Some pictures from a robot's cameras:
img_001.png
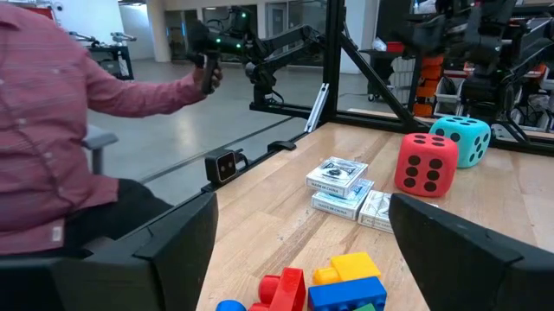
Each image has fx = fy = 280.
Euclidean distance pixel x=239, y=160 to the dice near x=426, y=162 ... 30.1cm
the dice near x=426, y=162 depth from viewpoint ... 40.6cm
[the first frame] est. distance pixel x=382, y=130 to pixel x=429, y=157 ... 34.4cm
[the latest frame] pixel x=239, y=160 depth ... 50.3cm
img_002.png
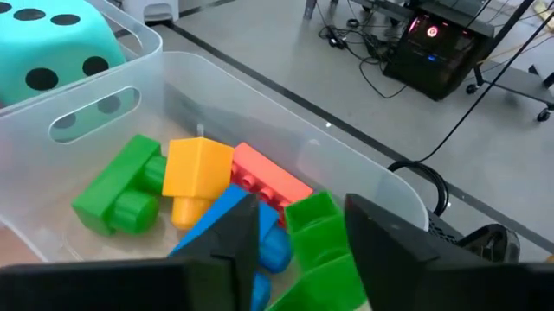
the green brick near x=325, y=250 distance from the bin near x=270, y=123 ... 8.8cm
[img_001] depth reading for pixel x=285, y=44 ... 81.6cm
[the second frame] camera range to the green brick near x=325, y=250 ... 13.5cm
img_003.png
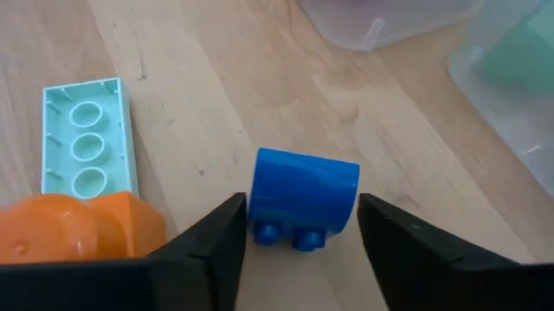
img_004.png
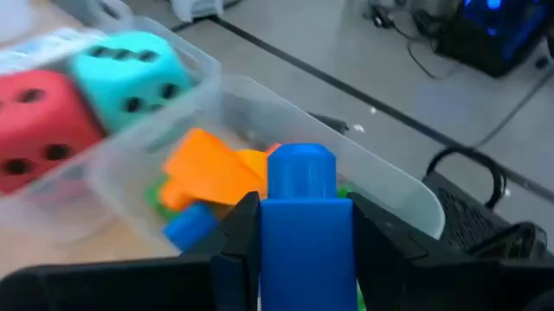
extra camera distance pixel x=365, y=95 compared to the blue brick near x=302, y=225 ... 146.3cm
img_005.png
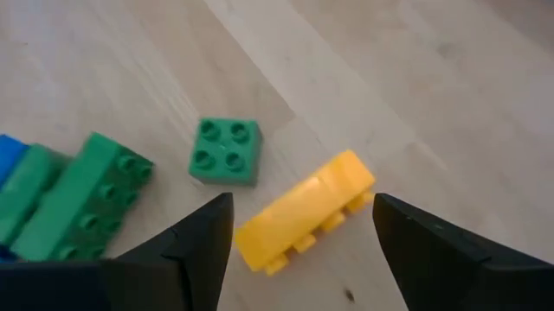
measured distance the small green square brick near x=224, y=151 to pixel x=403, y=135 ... 9.9cm
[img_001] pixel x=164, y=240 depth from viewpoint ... 6.8cm
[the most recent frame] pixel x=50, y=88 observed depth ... 19.3cm
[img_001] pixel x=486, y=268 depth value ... 6.2cm
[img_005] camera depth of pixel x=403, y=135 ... 15.7cm
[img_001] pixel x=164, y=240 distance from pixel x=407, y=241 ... 7.6cm
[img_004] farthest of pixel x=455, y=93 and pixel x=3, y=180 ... Pixel x=455, y=93
